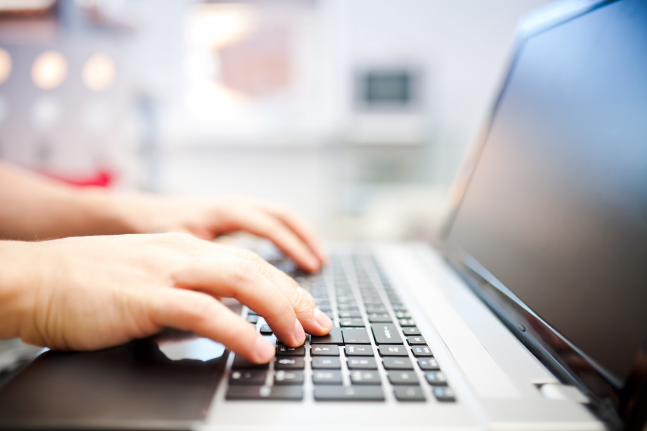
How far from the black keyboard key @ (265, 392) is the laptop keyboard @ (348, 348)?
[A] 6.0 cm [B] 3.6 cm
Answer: A
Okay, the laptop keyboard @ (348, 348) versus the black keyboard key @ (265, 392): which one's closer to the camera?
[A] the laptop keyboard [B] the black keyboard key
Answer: B
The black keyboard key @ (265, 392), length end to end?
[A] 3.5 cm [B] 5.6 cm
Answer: A
